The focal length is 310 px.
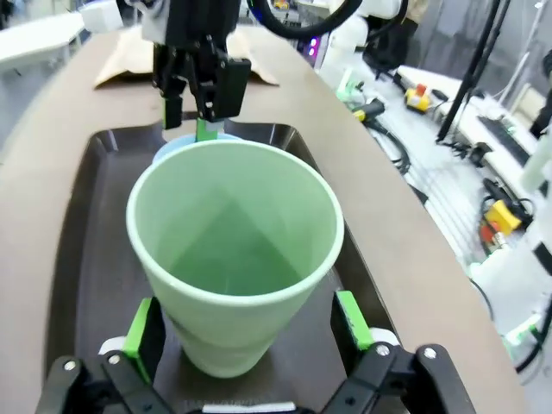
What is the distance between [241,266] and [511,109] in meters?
3.104

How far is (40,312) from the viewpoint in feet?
0.729

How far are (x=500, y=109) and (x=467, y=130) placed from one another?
0.541 metres

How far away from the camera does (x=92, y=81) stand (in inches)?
20.66

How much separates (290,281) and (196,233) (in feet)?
0.177

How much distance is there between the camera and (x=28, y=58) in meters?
0.745

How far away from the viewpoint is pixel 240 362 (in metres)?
0.166

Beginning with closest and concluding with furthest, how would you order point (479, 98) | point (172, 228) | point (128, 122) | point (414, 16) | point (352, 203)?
point (172, 228) < point (352, 203) < point (128, 122) < point (479, 98) < point (414, 16)

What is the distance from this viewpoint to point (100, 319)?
23.0 centimetres

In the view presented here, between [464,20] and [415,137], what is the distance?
317.9 cm

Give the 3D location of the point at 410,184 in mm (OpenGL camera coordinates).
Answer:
(331, 69, -680)

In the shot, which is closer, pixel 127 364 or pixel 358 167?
pixel 127 364

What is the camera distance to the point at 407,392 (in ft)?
0.297

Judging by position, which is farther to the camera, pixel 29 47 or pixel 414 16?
pixel 414 16

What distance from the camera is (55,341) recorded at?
193mm

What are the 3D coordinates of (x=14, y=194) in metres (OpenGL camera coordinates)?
(-0.326, 0.025, -0.305)

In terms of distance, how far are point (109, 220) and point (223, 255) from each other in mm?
202

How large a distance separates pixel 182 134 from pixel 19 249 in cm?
26.8

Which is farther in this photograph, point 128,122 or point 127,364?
point 128,122

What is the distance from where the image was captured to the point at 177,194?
0.131 metres

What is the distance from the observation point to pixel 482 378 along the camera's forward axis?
0.786 feet

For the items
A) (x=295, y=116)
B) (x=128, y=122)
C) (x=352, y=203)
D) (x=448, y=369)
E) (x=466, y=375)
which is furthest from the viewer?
(x=295, y=116)

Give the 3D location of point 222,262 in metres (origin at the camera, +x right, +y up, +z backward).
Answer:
(-0.026, -0.027, -0.170)
